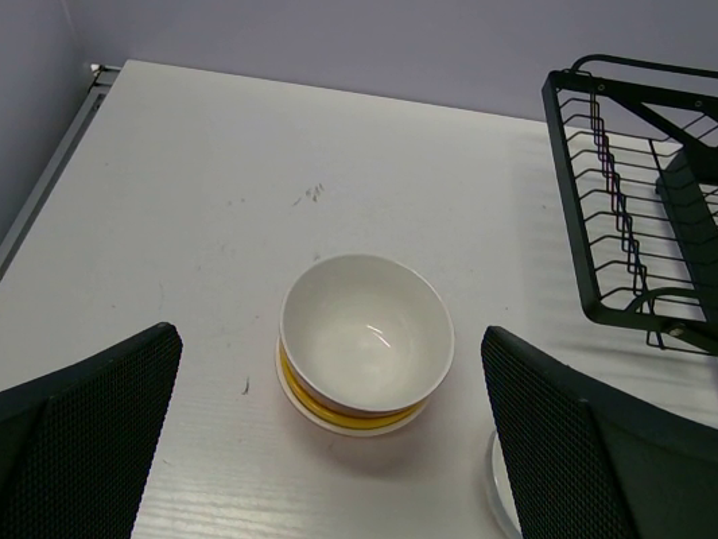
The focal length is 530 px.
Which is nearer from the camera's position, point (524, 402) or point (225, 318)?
point (524, 402)

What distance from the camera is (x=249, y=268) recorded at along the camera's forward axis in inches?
18.61

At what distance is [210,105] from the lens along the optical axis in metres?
0.59

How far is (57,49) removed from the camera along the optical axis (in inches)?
22.27

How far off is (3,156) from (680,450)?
586 millimetres

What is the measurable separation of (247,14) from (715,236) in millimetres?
515

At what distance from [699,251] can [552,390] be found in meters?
0.49

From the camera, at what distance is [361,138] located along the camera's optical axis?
0.59 m

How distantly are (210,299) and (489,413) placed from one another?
25.0 cm

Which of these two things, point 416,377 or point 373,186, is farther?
point 373,186

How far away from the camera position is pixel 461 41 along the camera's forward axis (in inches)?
22.65

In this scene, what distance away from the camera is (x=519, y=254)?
52.2cm

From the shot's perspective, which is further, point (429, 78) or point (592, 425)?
point (429, 78)

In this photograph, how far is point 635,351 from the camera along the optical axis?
47.3 cm

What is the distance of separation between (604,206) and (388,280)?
1.049 ft

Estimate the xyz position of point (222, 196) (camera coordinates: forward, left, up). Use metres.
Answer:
(0.519, 0.134, 0.072)

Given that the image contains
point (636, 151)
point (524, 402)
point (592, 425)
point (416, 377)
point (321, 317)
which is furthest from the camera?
point (636, 151)

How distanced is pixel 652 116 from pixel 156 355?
54.9 cm

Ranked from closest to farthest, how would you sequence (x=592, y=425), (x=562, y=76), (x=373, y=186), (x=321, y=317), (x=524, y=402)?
1. (x=592, y=425)
2. (x=524, y=402)
3. (x=321, y=317)
4. (x=562, y=76)
5. (x=373, y=186)

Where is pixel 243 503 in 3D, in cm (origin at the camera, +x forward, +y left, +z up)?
(36.1, 8.0, -16.2)

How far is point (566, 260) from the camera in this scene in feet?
1.72

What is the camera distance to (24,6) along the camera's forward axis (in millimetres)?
501

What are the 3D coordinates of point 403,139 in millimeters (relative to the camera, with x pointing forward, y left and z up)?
(598, -50, 147)
